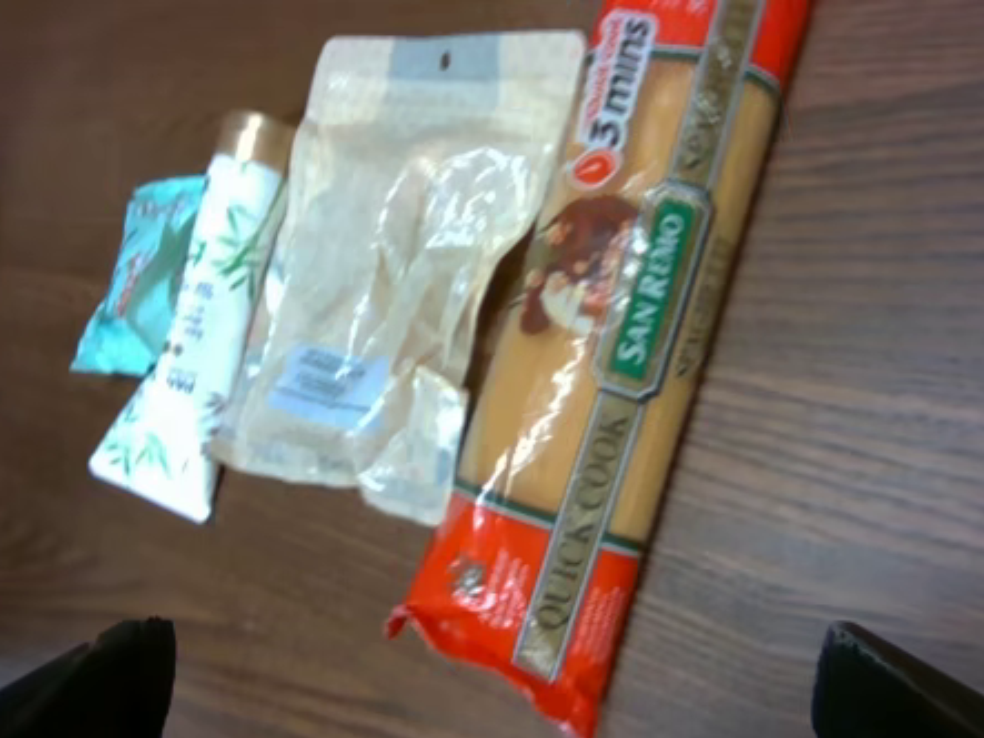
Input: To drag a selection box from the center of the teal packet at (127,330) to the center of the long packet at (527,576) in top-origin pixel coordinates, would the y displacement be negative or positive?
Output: positive
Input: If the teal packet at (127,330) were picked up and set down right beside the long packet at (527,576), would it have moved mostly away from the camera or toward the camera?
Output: toward the camera
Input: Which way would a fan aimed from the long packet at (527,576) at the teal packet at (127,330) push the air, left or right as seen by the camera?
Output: left
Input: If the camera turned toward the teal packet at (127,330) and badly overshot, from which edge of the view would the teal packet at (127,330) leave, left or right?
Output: right
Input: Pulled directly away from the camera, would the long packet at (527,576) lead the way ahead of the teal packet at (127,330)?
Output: no
